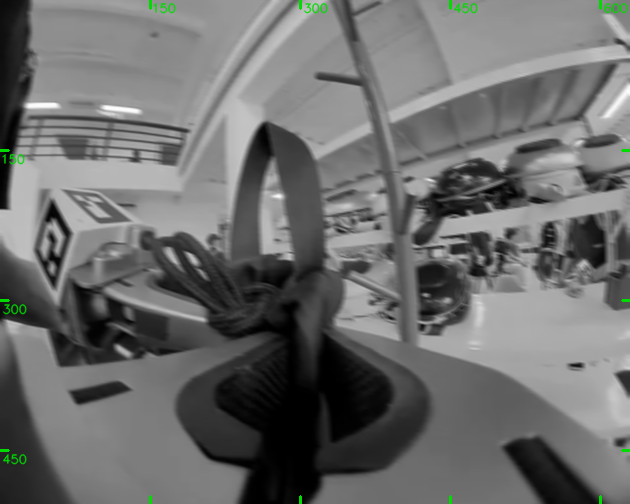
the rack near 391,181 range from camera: 0.29 meters
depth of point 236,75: 1.26 meters
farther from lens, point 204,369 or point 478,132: Point 478,132
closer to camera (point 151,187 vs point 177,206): Point 151,187
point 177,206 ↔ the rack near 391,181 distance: 4.76 meters
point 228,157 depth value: 1.43 meters
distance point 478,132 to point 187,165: 3.68 meters
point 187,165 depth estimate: 2.72 meters
